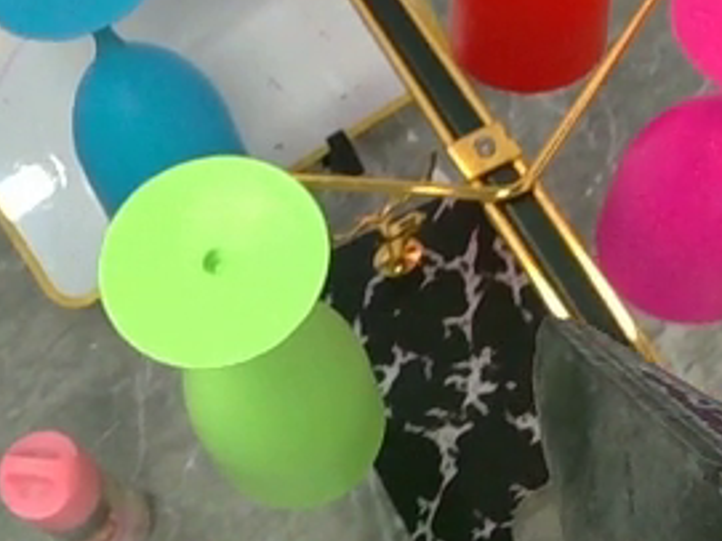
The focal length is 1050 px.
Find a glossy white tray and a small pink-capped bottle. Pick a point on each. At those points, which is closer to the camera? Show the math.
Glossy white tray: pixel (257, 11), depth ≈ 65.3 cm
Small pink-capped bottle: pixel (49, 483), depth ≈ 47.5 cm
Compare the depths: 47.5 < 65.3
Closer: small pink-capped bottle
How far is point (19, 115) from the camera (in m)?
0.627
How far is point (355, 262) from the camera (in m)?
0.624
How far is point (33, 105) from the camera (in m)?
0.629
